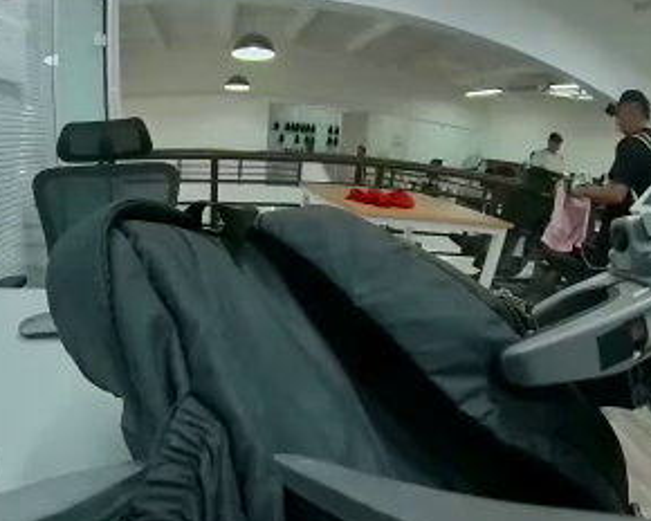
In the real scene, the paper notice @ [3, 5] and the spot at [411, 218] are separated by 1.81 m, point to point.
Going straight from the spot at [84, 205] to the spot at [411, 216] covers 1.45 m.
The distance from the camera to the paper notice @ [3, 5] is 0.60 m.
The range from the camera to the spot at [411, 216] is 1.73 m.
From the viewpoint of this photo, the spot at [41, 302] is 0.43 m away.
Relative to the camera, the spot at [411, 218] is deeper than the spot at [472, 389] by 1.50 m.
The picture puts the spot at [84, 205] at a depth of 0.94 m.
